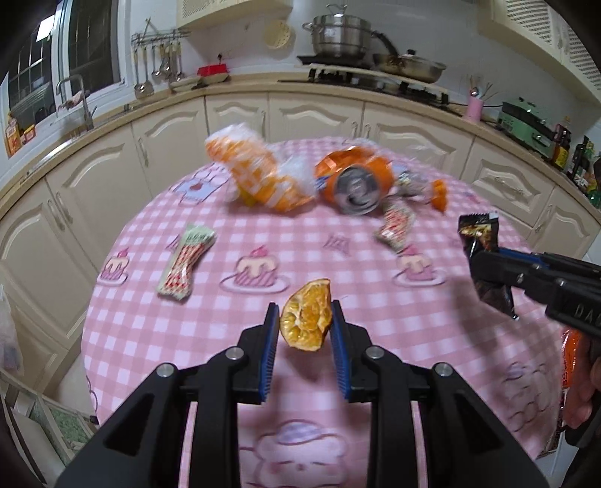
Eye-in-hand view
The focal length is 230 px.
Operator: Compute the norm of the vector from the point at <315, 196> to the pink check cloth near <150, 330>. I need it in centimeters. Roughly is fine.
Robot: I'd say 21 cm.
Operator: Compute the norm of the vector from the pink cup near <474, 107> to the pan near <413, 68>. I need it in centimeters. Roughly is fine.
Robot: I'd say 40 cm.
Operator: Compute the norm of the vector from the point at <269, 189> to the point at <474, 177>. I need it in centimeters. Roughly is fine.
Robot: I'd say 80 cm.
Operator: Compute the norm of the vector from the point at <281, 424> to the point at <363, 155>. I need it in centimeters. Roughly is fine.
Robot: I'd say 29 cm.
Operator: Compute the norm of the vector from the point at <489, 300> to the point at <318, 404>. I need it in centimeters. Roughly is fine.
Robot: I'd say 13 cm.
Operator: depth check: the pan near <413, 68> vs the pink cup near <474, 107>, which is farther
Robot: The pink cup.
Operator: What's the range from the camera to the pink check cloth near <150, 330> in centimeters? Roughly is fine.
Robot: Roughly 14 cm from the viewpoint.
